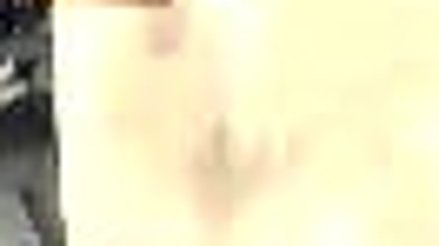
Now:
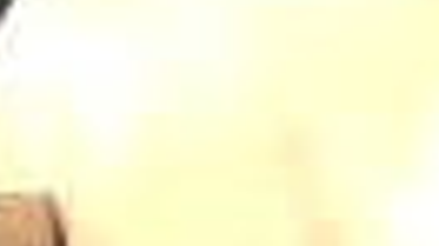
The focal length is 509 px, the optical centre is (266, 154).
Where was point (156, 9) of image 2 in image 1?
out of view
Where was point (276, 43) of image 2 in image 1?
out of view
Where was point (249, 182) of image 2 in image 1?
out of view
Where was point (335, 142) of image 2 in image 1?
out of view
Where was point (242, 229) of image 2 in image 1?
out of view
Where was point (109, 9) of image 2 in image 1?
out of view
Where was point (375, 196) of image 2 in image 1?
out of view
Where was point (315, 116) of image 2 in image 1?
out of view
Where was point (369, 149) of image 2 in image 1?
out of view
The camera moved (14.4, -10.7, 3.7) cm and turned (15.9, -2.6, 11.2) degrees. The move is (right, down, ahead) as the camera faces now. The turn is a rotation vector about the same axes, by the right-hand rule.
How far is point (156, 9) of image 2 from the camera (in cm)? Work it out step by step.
Match in image 1: out of view, so can't triangulate
Depth ≈ 47.1 cm
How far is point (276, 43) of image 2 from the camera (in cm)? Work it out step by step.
Match in image 1: out of view, so can't triangulate
Depth ≈ 35.3 cm
